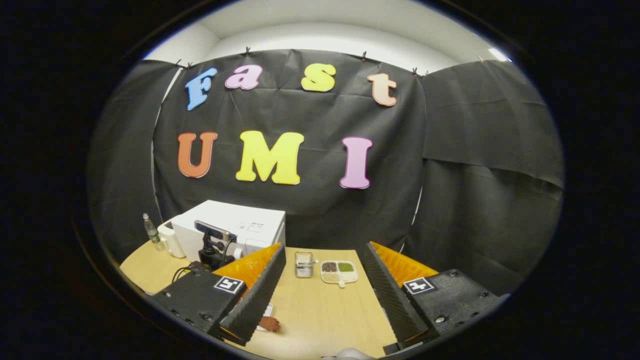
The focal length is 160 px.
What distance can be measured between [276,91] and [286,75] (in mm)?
152

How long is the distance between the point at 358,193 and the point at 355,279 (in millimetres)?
520

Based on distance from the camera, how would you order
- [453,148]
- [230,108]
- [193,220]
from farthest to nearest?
1. [230,108]
2. [453,148]
3. [193,220]

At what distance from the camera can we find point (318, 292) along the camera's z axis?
481 millimetres

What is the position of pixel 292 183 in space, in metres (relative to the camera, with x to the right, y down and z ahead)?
(-0.172, 0.002, 0.876)

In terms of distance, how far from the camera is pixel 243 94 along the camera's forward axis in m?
0.730

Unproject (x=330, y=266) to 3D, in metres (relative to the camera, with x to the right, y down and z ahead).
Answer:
(0.034, 0.428, 0.636)

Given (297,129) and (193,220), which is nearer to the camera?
(193,220)

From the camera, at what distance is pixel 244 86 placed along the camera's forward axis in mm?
716

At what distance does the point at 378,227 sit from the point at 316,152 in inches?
24.81

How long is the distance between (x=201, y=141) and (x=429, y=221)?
1496mm

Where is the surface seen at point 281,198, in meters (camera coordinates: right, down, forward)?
(-0.237, 0.098, 0.877)

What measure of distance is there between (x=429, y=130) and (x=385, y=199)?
0.582 m

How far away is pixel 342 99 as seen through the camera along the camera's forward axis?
81.9 cm

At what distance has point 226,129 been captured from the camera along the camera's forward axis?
761 mm

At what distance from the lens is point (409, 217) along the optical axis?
0.912 meters

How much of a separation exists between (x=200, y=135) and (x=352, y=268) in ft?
3.926

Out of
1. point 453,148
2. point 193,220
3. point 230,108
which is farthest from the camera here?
point 230,108

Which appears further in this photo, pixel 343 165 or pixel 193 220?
pixel 343 165

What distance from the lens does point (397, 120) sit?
0.814 metres

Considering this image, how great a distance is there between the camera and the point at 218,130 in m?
0.754

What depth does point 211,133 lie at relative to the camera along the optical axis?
75.0cm
